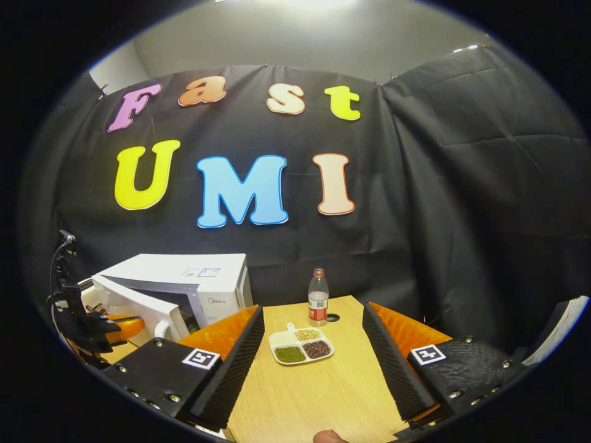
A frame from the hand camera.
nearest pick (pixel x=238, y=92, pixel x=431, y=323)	pixel x=431, y=323
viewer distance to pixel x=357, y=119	84.4 cm
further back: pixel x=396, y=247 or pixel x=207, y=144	pixel x=396, y=247
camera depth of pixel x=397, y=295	76.3 cm
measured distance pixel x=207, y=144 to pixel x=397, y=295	111.3 cm
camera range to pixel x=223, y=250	70.4 cm
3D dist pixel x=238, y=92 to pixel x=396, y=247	110.6 cm
